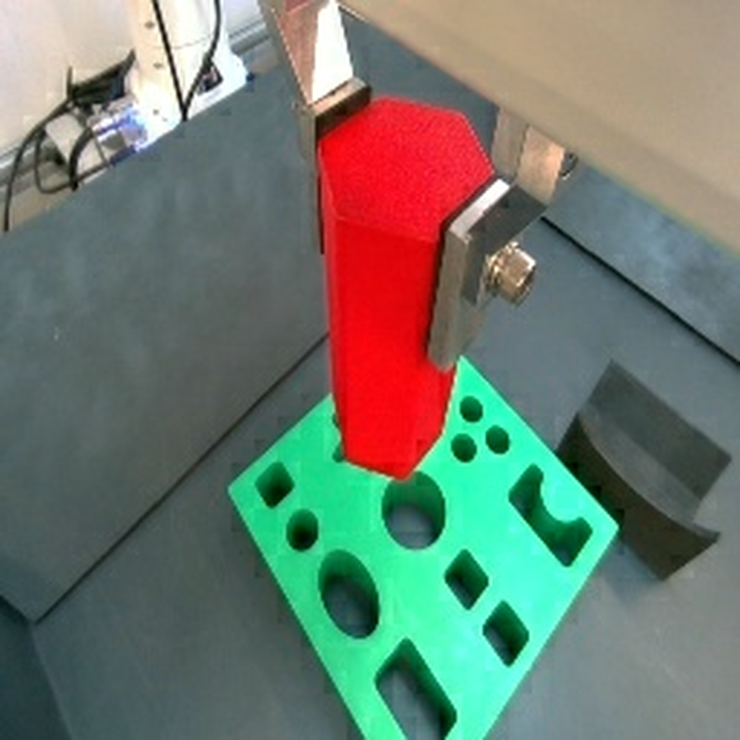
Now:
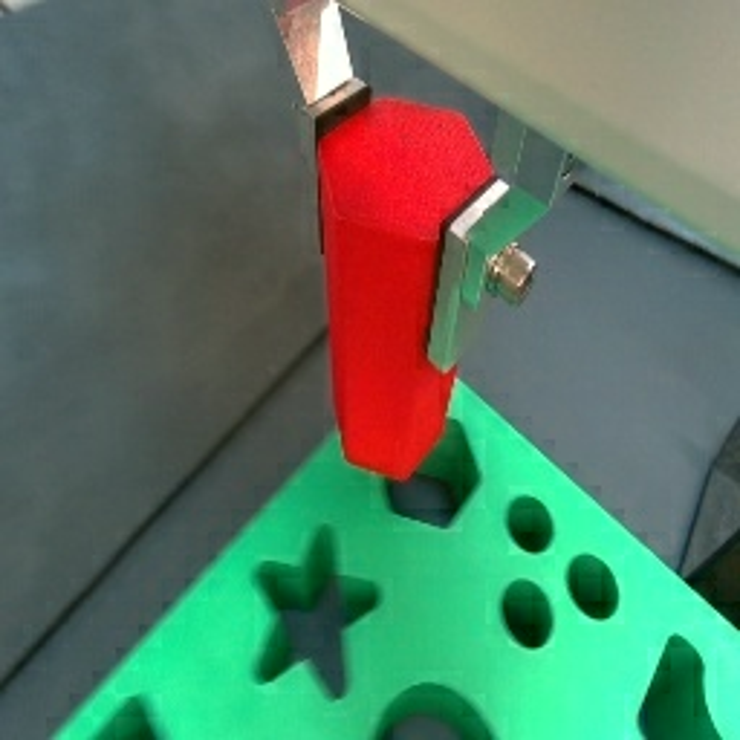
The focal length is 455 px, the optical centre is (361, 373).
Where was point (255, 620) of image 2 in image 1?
[332, 437]
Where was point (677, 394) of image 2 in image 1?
[576, 357]
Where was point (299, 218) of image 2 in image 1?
hidden
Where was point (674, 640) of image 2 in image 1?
[531, 465]
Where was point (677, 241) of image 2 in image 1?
[598, 259]
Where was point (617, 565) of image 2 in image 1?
[509, 431]
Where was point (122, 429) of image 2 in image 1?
[251, 344]
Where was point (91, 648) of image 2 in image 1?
[236, 457]
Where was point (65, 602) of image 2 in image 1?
[220, 433]
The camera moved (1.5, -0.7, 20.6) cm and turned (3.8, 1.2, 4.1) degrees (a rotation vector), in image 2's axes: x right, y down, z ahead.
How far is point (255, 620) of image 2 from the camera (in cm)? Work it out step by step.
In image 1: (332, 437)
Lens distortion: small, but non-square pixels can throw off triangulation
Depth ≈ 19.0 cm
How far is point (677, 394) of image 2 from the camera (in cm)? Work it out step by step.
In image 1: (576, 357)
Lens distortion: small
Without the rotation = (576, 357) rotated by (-3.8, -1.2, -4.1) degrees = (564, 372)
Shift in x = 564 − 677 = -113 px
Pixels from centre = 564 − 361 = 203 px
Depth = (focal length × move right − pixels from centre × move ahead) ÷ shift = (455 × 1.5 − 203 × 20.6) ÷ (-113) = (682.5 − 4181.8) ÷ (-113) = -3499.3 ÷ (-113) = 31.0 cm
